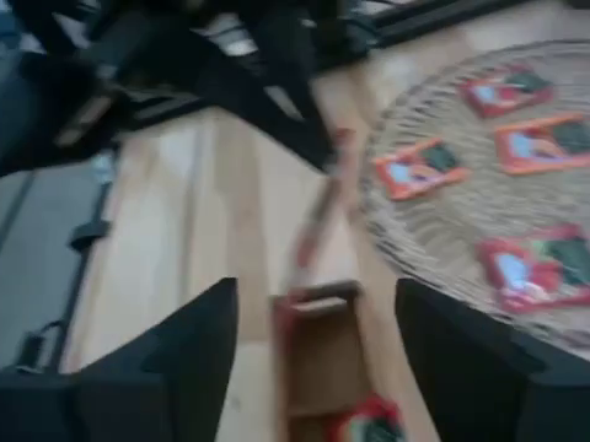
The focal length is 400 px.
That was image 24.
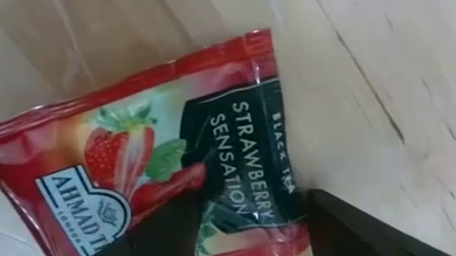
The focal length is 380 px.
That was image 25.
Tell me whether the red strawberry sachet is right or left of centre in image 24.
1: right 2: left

1

